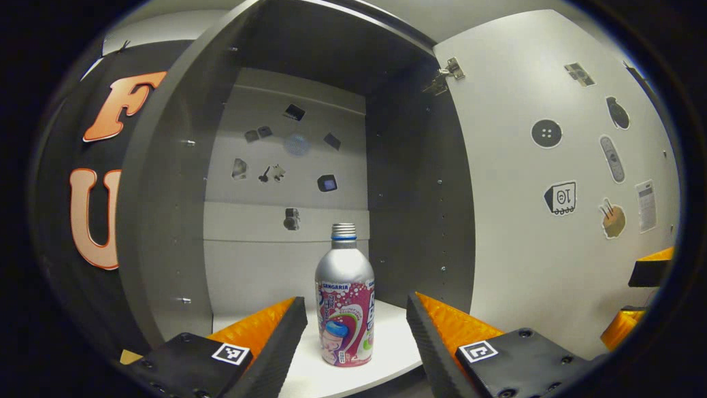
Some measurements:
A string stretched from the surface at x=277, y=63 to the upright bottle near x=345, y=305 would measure 525 mm.
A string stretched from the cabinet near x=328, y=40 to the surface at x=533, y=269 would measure 515 mm.
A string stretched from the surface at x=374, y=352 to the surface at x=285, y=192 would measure 342 mm.
